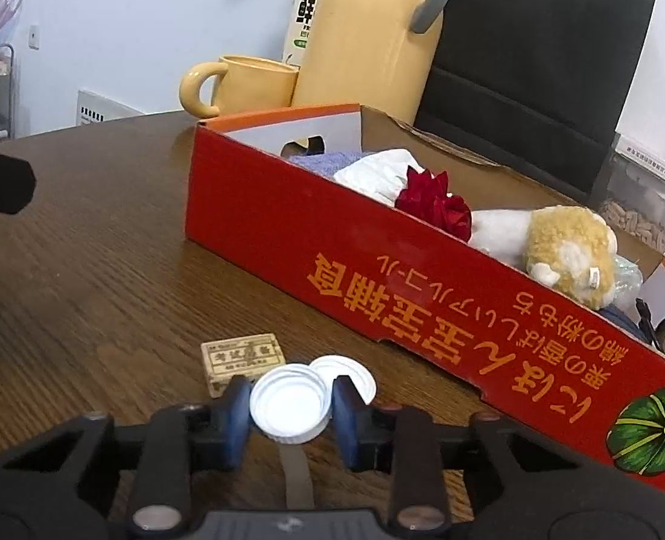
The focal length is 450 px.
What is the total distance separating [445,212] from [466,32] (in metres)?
0.395

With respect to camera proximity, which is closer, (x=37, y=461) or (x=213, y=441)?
(x=37, y=461)

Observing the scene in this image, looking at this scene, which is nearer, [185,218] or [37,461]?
[37,461]

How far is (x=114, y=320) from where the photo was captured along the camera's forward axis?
0.187 m

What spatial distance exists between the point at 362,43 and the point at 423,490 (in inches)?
17.15

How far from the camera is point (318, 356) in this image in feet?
0.676

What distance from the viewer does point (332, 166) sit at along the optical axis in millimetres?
287

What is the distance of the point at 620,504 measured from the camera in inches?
2.06

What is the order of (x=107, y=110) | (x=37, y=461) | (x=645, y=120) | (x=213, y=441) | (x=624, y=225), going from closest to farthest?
1. (x=37, y=461)
2. (x=213, y=441)
3. (x=624, y=225)
4. (x=645, y=120)
5. (x=107, y=110)

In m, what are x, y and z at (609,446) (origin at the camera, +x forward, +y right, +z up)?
(0.182, 0.142, -0.086)

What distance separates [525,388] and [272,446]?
0.121 meters

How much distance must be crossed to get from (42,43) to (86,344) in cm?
150.1

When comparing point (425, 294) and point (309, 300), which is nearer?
point (425, 294)

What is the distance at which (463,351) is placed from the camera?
0.203 m

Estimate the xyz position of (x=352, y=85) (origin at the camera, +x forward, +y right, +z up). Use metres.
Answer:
(0.433, 0.023, 0.189)

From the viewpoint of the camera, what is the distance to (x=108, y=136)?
38.1cm

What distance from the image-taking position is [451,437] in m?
0.089

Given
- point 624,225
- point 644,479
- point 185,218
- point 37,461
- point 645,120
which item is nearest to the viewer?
point 37,461

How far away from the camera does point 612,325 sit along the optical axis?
0.164 meters

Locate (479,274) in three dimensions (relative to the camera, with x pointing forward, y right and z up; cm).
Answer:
(18.5, 6.3, -0.2)

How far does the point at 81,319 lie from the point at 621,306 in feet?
1.206

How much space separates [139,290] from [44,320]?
0.170 ft

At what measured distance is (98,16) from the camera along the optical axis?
3.123 feet
